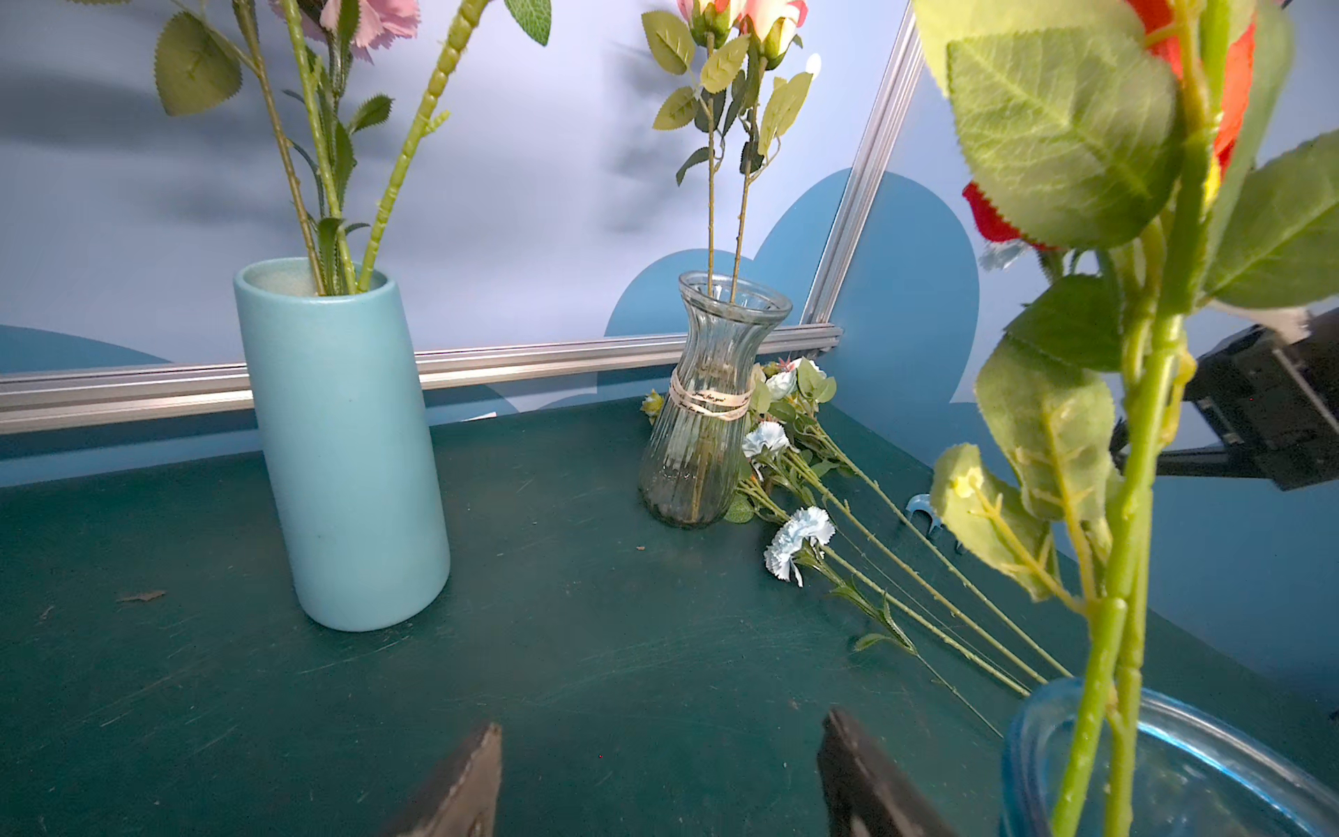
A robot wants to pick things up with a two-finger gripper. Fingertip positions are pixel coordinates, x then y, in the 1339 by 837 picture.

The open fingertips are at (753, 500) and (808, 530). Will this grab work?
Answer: No

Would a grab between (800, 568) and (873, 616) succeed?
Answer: No

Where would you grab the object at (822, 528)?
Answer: [[760, 527], [840, 564]]

